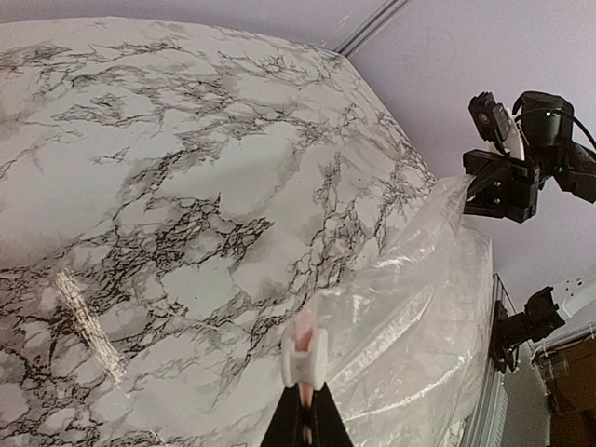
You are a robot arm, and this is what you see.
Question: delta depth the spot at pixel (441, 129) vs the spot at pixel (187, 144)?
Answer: Approx. 17.1 inches.

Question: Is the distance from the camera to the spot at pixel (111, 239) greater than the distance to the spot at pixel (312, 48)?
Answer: No.

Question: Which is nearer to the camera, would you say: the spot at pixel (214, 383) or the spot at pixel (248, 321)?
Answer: The spot at pixel (214, 383).

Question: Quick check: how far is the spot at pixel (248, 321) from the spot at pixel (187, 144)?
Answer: Approx. 6.6 inches.

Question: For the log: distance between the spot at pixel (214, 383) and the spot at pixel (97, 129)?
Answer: Approx. 8.6 inches.

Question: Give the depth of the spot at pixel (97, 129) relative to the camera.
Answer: Approx. 8.4 inches.

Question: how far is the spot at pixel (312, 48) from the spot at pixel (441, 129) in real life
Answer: Approx. 14.5 inches.

